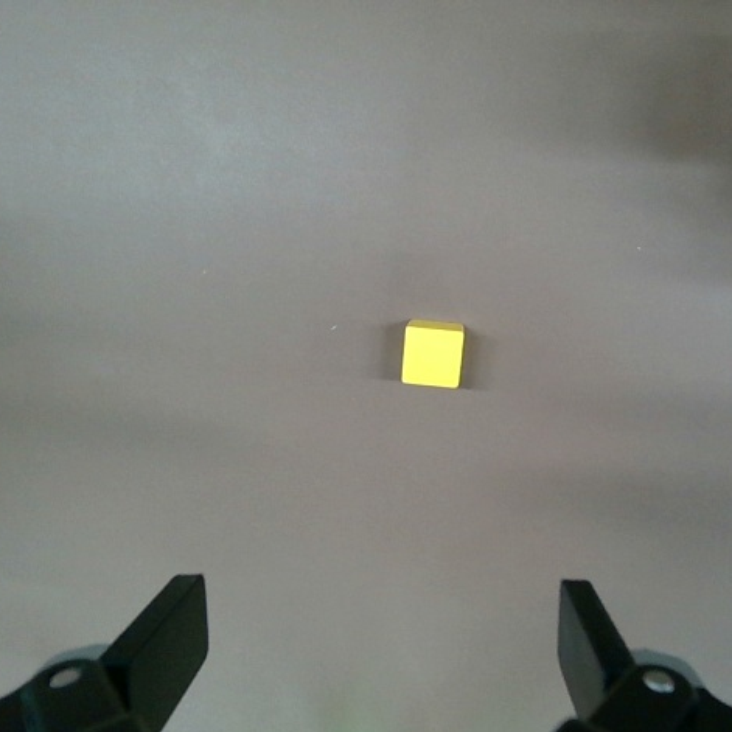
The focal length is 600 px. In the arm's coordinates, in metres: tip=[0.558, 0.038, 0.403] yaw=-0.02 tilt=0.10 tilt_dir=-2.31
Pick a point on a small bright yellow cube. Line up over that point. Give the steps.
Small bright yellow cube: at (432, 342)
Where the gripper would land: (440, 364)
Error right in the picture ≈ -0.006 m
Error up in the picture ≈ 0.019 m
Picture right, in the arm's axes = (cos(yaw), sin(yaw)) = (cos(-0.02), sin(-0.02)) = (1.000, -0.020)
Picture up, in the arm's axes = (-sin(yaw), cos(yaw)) = (0.020, 1.000)
Move = error right × picture right + error up × picture up = -0.006 × (1.000, -0.020) + 0.019 × (0.020, 1.000) = (-0.006, 0.019) m
New position = tip + move = (0.558, 0.038) + (-0.006, 0.019) = (0.552, 0.057) m
Length of the move = √((-0.006)² + 0.019²) = 0.01992 m
Already lined up (within 0.02 m)? 0.01992 < 0.02, so yes
